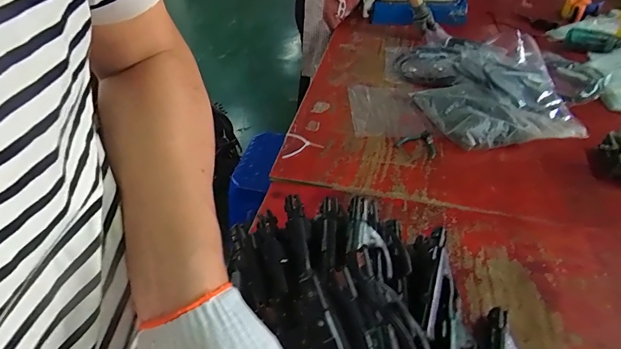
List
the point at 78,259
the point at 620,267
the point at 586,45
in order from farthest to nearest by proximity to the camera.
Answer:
the point at 586,45
the point at 620,267
the point at 78,259

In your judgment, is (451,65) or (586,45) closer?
(451,65)

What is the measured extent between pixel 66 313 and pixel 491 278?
2.082ft

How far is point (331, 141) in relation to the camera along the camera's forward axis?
3.145 ft

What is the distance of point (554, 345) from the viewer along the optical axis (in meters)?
0.562

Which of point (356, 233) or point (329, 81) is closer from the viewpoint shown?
point (356, 233)

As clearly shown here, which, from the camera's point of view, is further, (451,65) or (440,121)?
(451,65)

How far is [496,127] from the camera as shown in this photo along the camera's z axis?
922mm

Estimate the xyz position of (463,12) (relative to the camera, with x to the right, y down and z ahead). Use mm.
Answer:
(625, -659, 1543)

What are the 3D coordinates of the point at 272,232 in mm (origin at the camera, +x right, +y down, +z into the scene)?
(-61, 94, 608)

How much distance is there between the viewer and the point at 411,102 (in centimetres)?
111.0

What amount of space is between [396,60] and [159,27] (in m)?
1.058

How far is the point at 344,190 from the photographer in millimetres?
824

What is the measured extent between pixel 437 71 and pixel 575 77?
46.4cm

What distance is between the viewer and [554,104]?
109.3cm

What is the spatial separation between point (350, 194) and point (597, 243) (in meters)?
0.462

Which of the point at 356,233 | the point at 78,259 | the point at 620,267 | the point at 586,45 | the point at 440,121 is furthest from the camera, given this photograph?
the point at 586,45

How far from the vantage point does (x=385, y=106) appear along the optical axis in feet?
3.649

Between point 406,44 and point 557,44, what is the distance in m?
0.596

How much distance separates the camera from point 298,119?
3.353 ft

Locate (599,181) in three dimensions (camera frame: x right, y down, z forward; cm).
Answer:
(64.1, 1.6, 84.0)

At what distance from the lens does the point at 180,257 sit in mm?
253

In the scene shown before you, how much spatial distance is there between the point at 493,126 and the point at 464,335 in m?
0.565
